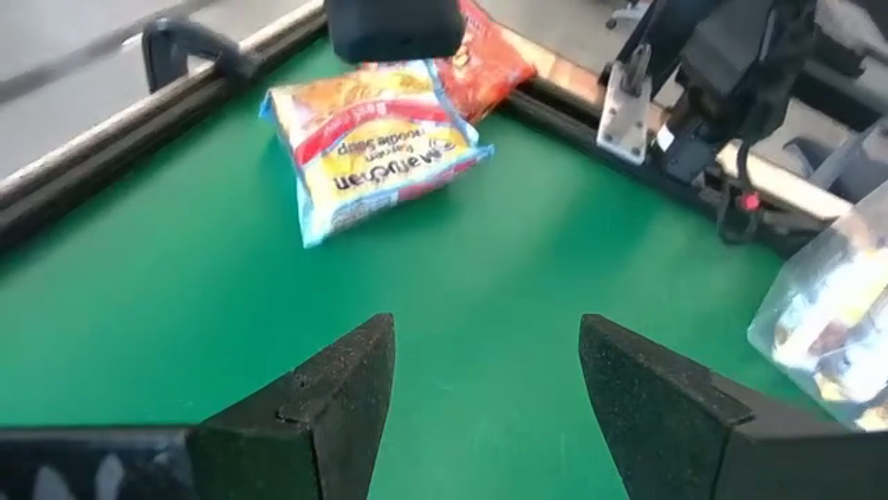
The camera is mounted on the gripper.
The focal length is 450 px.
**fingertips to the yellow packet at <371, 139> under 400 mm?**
yep

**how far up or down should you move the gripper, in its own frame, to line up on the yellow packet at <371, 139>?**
24 mm up

